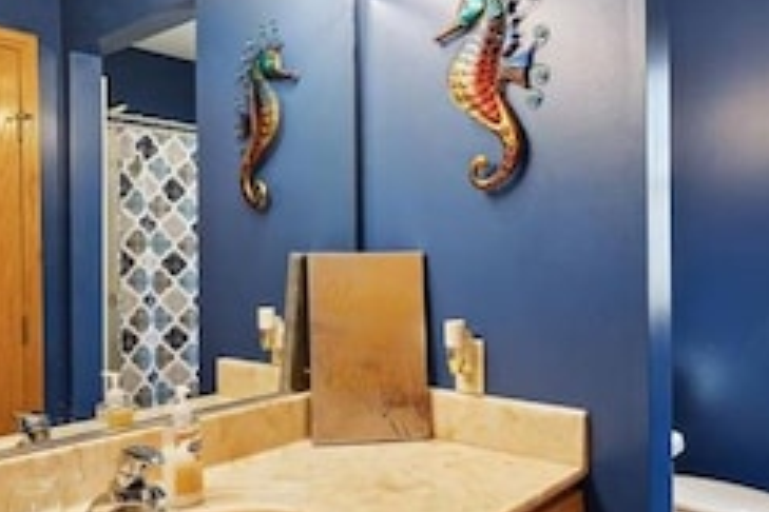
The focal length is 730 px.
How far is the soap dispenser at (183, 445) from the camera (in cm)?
128.2
